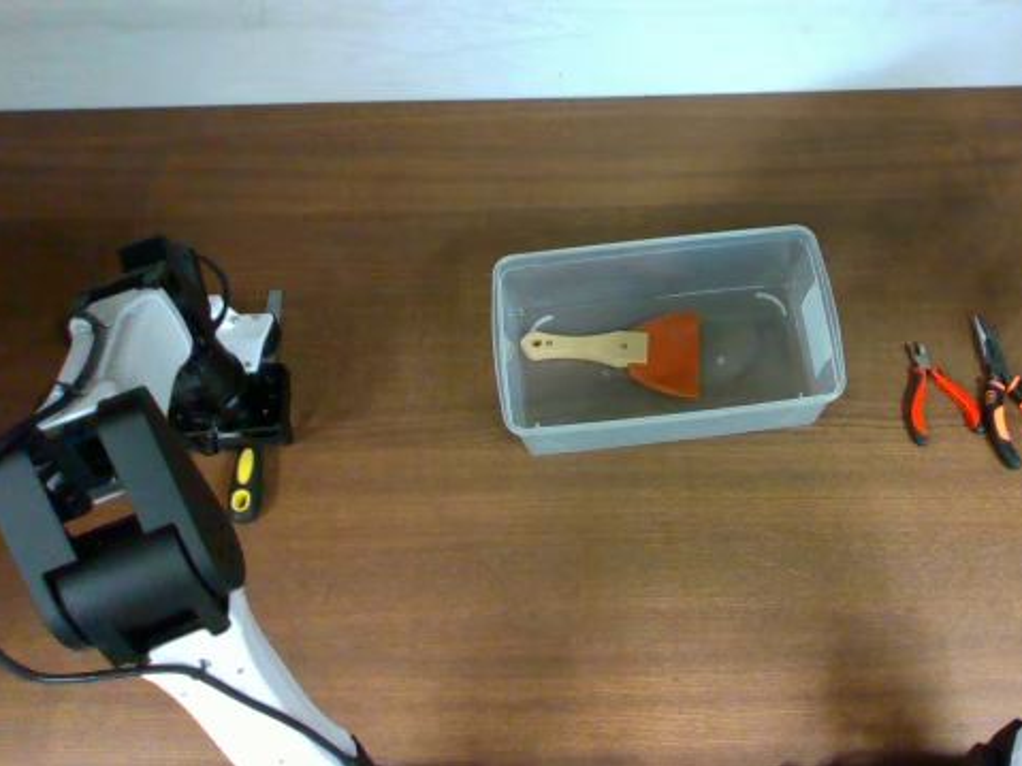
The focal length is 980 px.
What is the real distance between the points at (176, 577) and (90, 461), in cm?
8.6
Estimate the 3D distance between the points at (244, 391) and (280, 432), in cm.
4.9
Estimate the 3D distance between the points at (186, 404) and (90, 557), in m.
0.309
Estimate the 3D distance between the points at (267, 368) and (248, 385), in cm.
3.8
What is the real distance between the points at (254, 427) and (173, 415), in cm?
7.5
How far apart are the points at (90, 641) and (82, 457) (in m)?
0.101
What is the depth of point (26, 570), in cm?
51.1
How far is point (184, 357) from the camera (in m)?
0.683
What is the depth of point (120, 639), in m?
0.533
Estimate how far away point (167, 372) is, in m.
0.643
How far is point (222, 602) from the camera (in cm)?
54.9
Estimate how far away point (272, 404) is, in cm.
86.4
